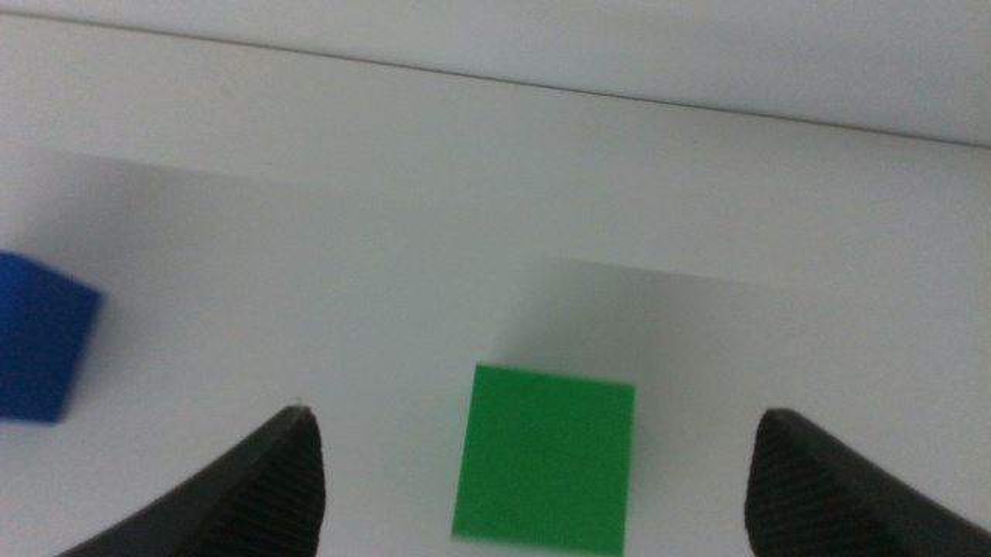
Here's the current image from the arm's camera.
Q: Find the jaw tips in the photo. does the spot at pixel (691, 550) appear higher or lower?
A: Lower.
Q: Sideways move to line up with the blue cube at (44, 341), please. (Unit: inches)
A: Left 6.3 in.
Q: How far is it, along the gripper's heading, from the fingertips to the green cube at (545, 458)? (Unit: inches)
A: 3.2 in.
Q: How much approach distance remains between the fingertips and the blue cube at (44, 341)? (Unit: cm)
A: 11.4 cm.
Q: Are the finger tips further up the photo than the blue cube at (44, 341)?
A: No.
